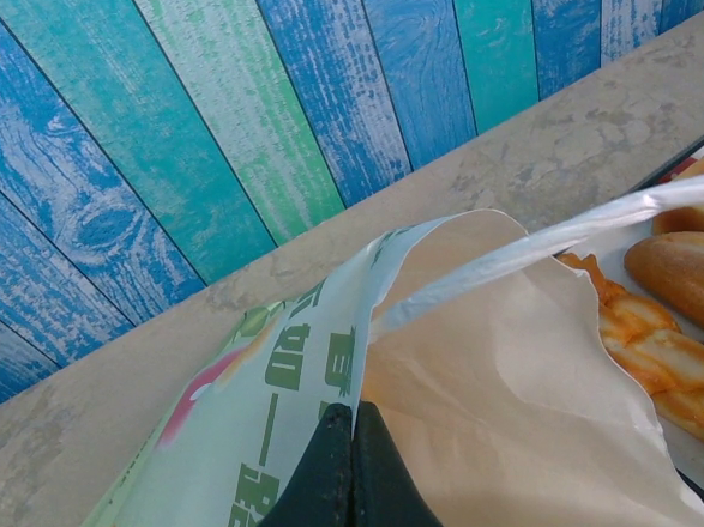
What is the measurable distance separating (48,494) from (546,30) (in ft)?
2.30

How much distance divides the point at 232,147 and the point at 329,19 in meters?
0.16

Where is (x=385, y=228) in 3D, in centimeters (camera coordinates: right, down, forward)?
(3.6, -3.8, 50.4)

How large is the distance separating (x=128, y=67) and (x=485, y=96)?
38.9 centimetres

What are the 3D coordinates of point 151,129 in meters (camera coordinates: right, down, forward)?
(-0.190, -0.127, 0.441)

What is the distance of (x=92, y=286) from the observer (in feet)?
1.64

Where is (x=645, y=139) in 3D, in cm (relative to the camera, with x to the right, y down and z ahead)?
(29.7, -12.5, 47.1)

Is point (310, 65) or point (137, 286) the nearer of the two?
point (310, 65)

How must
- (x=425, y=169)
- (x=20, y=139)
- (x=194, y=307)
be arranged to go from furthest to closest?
(x=425, y=169)
(x=194, y=307)
(x=20, y=139)

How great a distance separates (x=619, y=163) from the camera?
45.9 centimetres

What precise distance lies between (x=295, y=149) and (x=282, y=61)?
9.0 centimetres

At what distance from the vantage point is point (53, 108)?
1.312 ft

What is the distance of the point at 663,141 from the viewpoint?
1.509 ft

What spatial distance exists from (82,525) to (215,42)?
1.386ft

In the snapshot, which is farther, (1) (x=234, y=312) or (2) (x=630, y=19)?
(2) (x=630, y=19)

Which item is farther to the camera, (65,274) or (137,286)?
(137,286)

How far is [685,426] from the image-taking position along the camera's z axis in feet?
0.90

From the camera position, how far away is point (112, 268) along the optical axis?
49.7cm

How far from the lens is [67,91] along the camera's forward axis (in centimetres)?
39.8

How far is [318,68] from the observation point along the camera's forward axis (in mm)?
471

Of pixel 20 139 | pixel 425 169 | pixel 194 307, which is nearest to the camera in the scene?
pixel 20 139

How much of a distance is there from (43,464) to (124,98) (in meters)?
0.35

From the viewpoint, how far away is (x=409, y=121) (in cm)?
54.1
